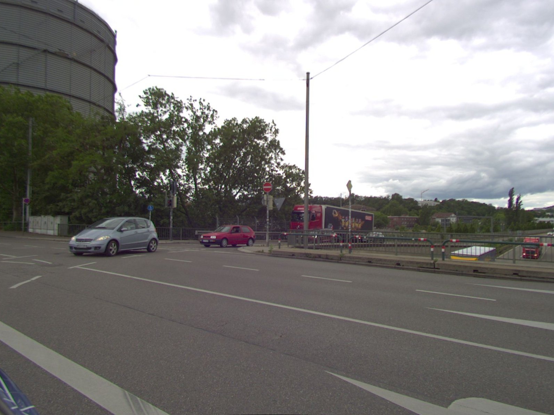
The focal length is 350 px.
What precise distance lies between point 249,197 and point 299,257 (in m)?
23.0

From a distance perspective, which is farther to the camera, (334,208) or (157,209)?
(334,208)

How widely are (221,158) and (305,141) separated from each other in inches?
482

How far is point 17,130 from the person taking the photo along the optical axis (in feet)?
98.4

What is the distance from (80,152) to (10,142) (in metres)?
8.55

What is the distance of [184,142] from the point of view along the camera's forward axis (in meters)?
38.8

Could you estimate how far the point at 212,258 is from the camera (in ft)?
44.9

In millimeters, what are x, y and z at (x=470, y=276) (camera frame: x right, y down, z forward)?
(5901, 2031, 10605)

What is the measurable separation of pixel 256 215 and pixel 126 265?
26.5 m

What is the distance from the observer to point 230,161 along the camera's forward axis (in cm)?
3474

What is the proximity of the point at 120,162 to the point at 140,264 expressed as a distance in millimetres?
20952

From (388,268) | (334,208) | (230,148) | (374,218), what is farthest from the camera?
(374,218)

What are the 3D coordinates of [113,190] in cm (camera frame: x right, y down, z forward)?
(-1358, -139, 2847)

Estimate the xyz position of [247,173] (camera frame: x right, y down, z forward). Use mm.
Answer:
(-3061, -3434, 35604)

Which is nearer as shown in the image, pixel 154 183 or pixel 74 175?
pixel 74 175

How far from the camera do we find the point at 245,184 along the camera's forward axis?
37.5 metres

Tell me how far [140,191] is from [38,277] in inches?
1034

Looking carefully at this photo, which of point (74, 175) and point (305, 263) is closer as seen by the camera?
point (305, 263)

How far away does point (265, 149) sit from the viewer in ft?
138

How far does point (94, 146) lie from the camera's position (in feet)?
106

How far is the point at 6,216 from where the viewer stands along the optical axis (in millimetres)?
36077

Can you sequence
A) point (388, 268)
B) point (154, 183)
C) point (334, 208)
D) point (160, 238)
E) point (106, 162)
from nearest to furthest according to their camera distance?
point (388, 268) < point (160, 238) < point (106, 162) < point (154, 183) < point (334, 208)

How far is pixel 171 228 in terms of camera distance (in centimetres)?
2984
